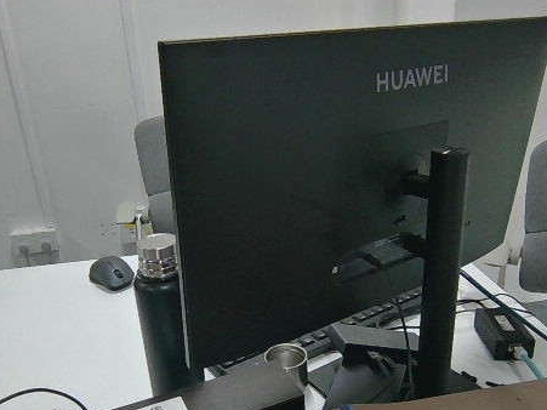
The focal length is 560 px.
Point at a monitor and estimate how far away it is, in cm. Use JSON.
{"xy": [297, 131], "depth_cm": 51.5}
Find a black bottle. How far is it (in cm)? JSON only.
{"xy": [157, 288], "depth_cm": 64.9}
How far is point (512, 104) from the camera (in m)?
0.699
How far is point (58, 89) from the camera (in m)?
2.087
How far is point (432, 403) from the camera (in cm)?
56.9
